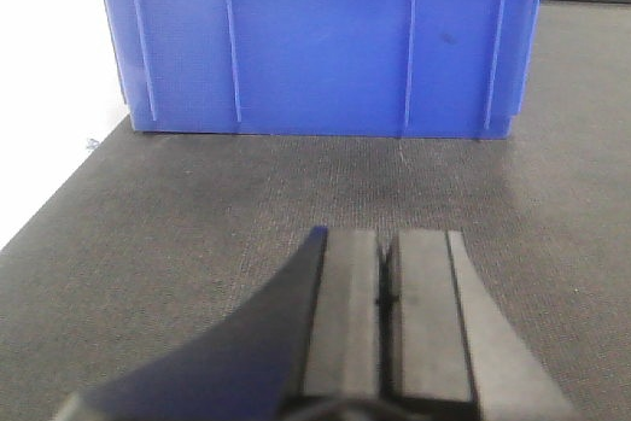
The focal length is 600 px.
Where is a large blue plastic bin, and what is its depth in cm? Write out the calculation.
Position in the image: (319, 12)
Edges: (106, 6), (538, 14)
Size in the image = √((538 - 106)² + (14 - 6)²) = 432 px
Physical size ≈ 31.8 cm
Depth = focal length × physical size / size in the image = 600 × 31.8 / 432 = 44.2 cm
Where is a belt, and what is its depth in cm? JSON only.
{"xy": [627, 216], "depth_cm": 40.0}
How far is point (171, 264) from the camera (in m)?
0.330
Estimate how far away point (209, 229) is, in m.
0.362
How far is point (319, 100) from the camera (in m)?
0.476
